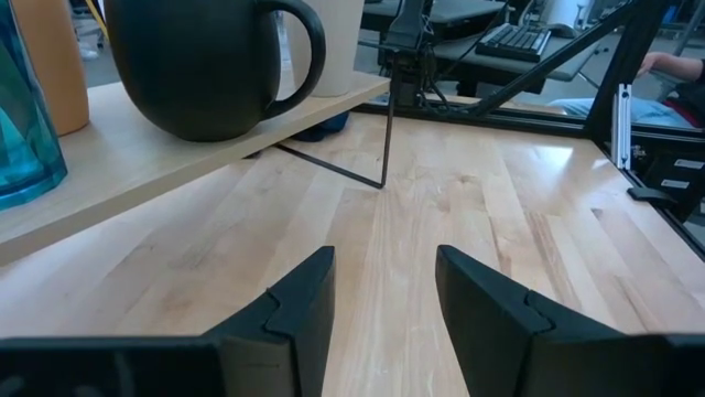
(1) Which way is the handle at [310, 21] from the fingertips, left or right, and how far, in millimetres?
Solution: For the handle at [310, 21]: 37 mm to the left.
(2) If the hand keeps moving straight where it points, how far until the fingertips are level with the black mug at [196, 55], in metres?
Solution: The black mug at [196, 55]: 0.119 m.
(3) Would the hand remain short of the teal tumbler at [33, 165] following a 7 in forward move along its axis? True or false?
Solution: False.
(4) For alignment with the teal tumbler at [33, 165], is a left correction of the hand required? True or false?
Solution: True.
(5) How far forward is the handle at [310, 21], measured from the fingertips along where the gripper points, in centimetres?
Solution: About 14.1 cm along the axis.
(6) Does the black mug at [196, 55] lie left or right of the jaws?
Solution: From what I can see, left.
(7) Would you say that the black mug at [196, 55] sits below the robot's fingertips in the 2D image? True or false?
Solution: False.
